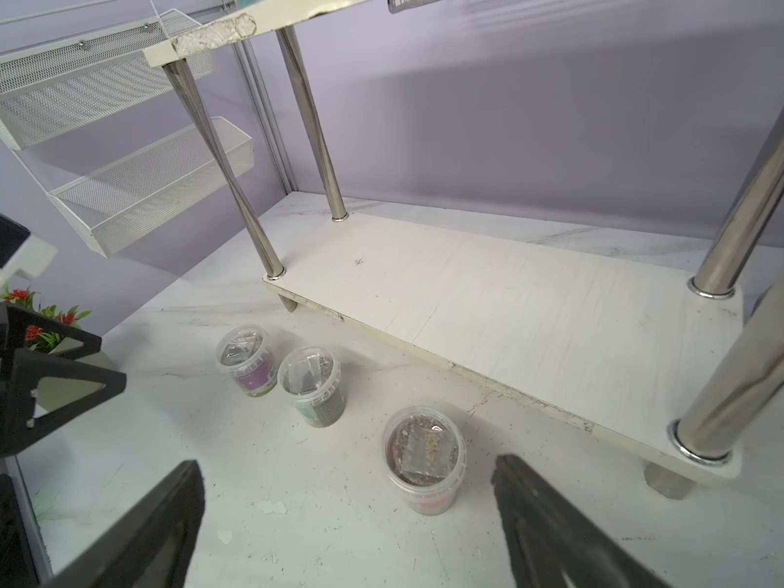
So how far away from us is the top tier near (85,88) in this picture? Answer in inches. A rough figure will do. Don't use digits.
Answer:
Eighteen inches
Say the depth of the purple-labelled seed container near (245,360). Answer in inches. A rough figure will do. Don't use digits.
Answer:
Sixteen inches
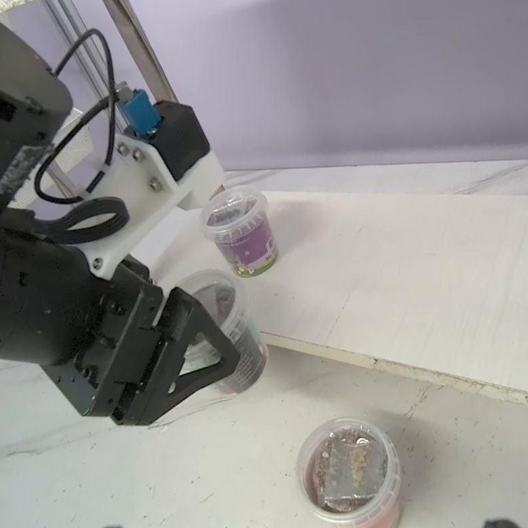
So how far away from us is the purple-labelled seed container near (235,215) in this picture? Answer in inches. A rough figure will do. Don't use digits.
Answer:
Eighteen inches
Say the depth of the red-labelled seed container near (366,524). Answer in inches. A rough figure will do. Don't use digits.
Answer:
Eleven inches
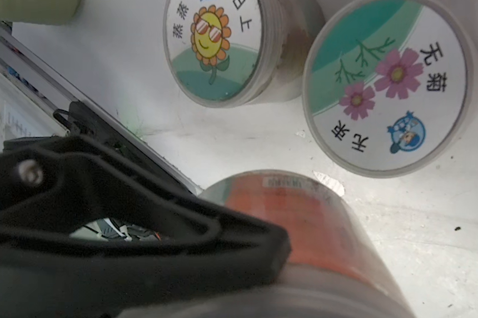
So how far away from us is the sunflower-lidded jar near (244,22) in this picture? Answer in inches. A rough figure will do. Don't use digits.
Answer:
Eight inches
Say the depth of the pink-flower-lid container near (393,77). Answer in inches. A rough figure will do. Don't use digits.
Answer:
Seven inches
